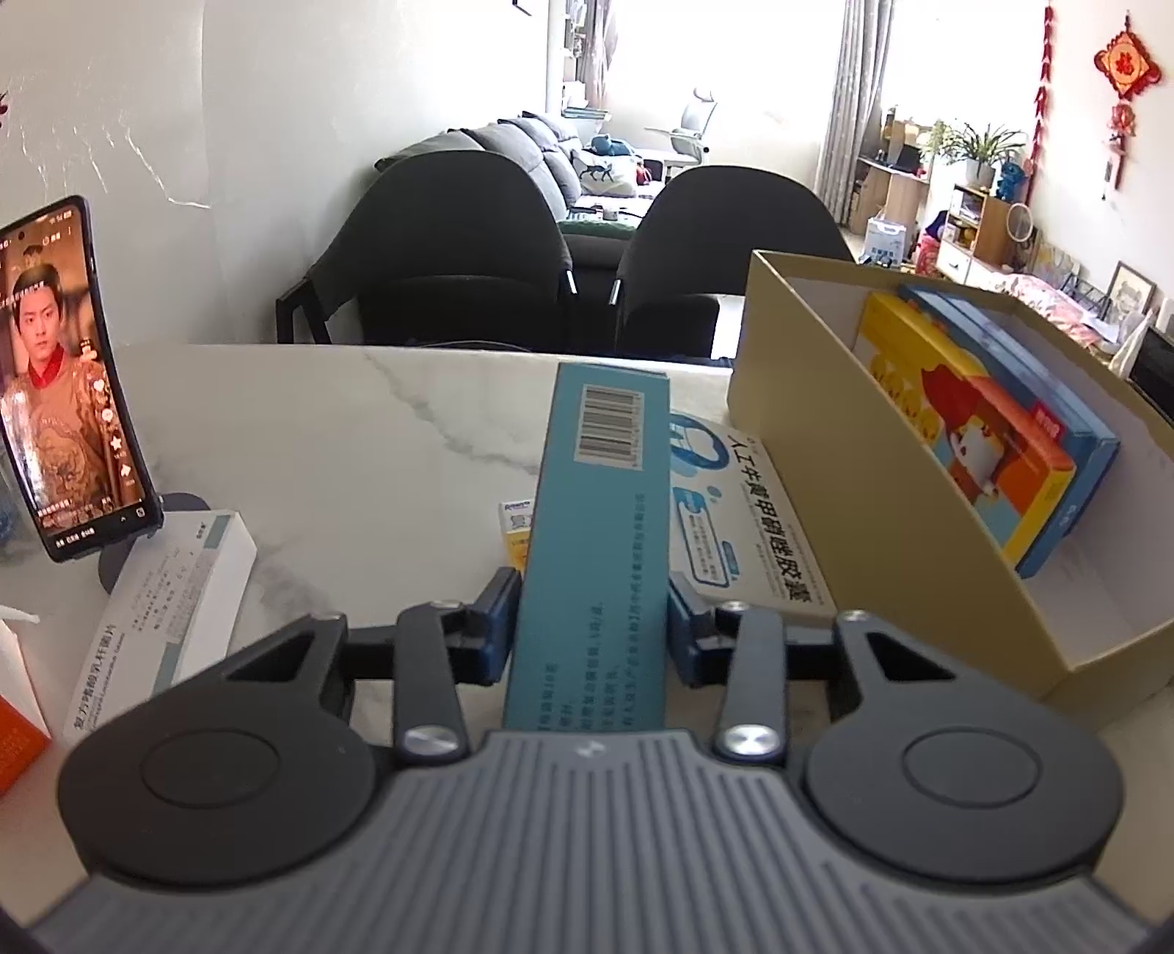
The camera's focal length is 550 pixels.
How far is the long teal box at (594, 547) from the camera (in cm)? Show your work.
Actual span ≈ 3.6 cm
Edges: (529, 546), (668, 550)
Apparent span = √((668 − 529)² + (550 − 546)²) = 139 px
Depth = focal length × actual span / apparent span = 550 × 3.6 / 139 = 14.2 cm
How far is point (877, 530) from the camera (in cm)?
17.6
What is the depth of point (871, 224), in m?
3.032
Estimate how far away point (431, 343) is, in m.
1.104
